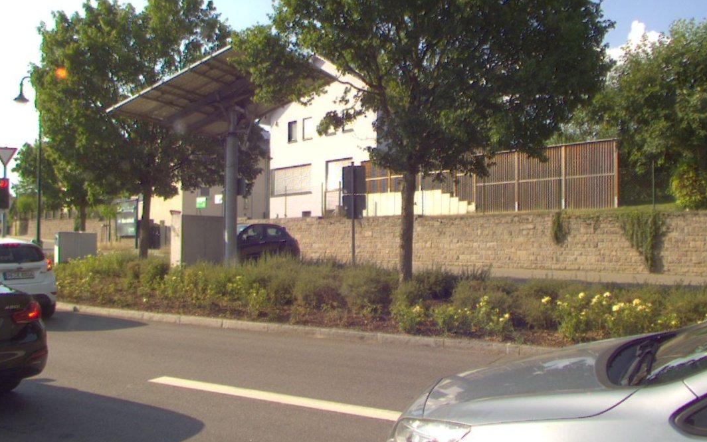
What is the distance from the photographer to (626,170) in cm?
2625

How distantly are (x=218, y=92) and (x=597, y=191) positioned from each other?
53.2 feet

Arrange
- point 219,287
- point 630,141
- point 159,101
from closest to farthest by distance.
point 219,287
point 159,101
point 630,141

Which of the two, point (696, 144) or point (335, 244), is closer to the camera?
point (696, 144)

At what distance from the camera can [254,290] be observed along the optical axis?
11.6 m

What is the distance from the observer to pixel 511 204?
27.8m

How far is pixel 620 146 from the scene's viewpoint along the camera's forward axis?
2289 cm

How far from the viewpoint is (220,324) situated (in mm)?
10614

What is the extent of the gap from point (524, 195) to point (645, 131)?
20.1 feet

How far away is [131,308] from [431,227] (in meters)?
17.5

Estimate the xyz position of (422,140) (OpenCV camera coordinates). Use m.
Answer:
(1.10, -1.25, 10.67)

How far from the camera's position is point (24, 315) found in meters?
5.51

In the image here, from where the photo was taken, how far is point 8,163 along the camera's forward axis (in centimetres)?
2426

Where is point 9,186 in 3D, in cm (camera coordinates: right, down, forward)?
(-1299, -126, 2406)

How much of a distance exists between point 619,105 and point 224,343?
1638 centimetres

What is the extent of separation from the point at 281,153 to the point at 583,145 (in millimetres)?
22639

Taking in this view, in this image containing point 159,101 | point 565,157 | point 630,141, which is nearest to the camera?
point 159,101

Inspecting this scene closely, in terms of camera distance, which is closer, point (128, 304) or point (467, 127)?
point (467, 127)

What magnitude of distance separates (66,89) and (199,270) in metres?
6.49

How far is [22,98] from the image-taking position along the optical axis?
2200 cm

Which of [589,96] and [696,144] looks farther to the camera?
[696,144]

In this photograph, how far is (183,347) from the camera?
877cm

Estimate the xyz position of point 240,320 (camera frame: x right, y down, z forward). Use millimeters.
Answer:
(-1851, 1558, 10582)
